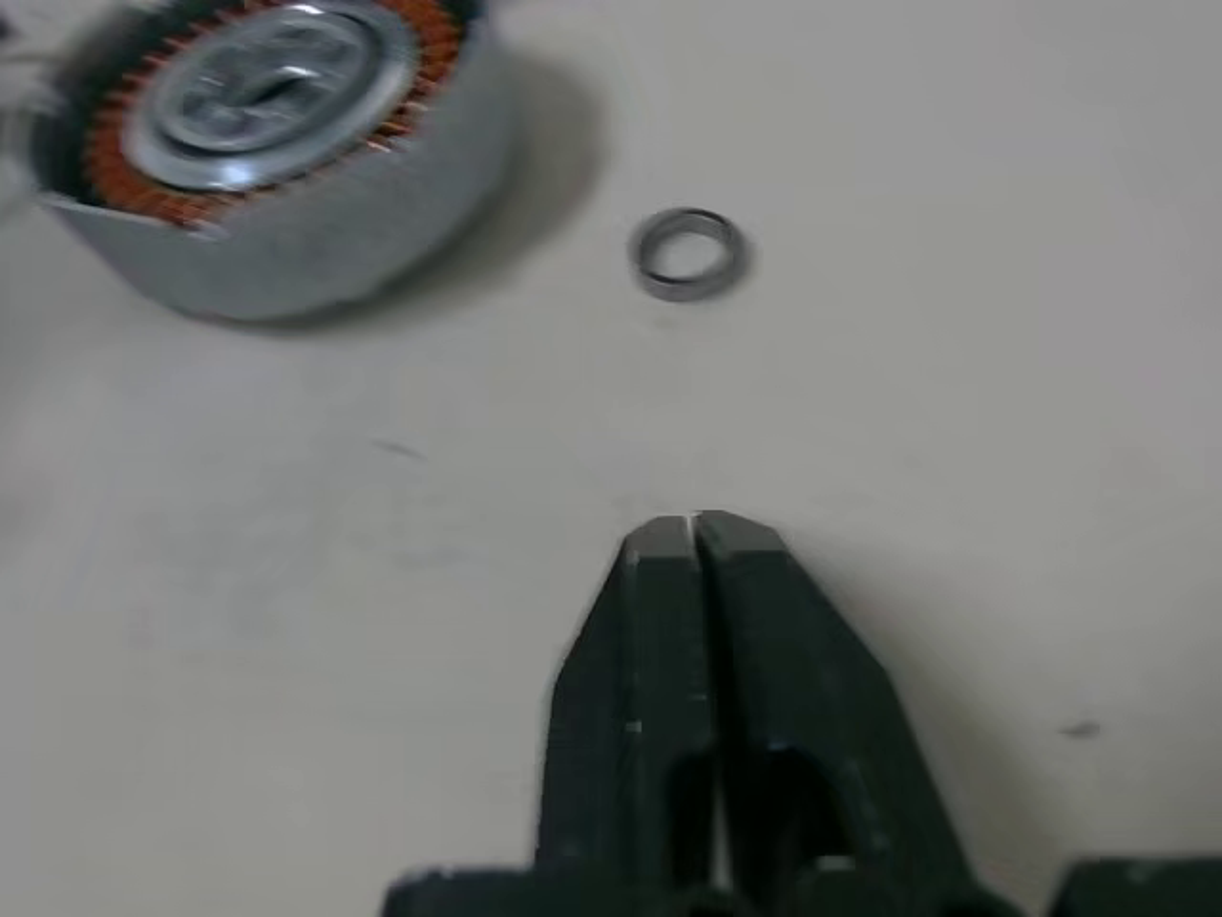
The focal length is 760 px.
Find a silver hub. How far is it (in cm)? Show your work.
Position in the image: (294, 81)
Opposite edges: (128, 157), (412, 35)
Size in the image = sqrt((412 - 128)^2 + (157 - 35)^2) = 309 px
Physical size ≈ 6.2 cm
Distance = focal length * physical size / size in the image = 760 * 6.2 / 309 = 15.2 cm
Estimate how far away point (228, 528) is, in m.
0.133
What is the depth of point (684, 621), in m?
0.071
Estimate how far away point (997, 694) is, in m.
0.095
